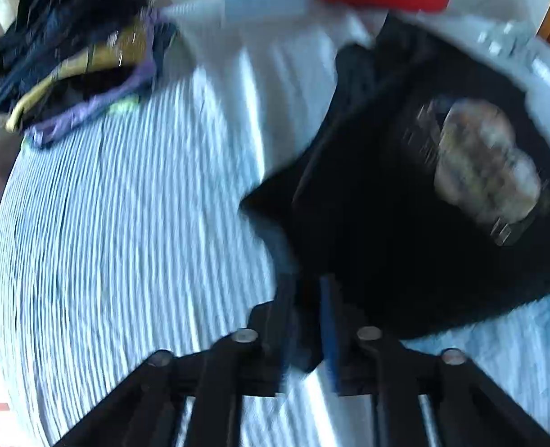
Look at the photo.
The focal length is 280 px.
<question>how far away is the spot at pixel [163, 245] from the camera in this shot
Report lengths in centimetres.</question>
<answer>approximately 23.1 centimetres</answer>
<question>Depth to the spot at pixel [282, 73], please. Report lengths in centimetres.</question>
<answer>approximately 30.9 centimetres</answer>
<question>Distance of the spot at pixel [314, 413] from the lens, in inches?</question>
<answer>approximately 6.9 inches</answer>
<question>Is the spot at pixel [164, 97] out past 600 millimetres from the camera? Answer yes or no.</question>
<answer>no</answer>
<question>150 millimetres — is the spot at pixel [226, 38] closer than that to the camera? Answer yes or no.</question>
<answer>no</answer>
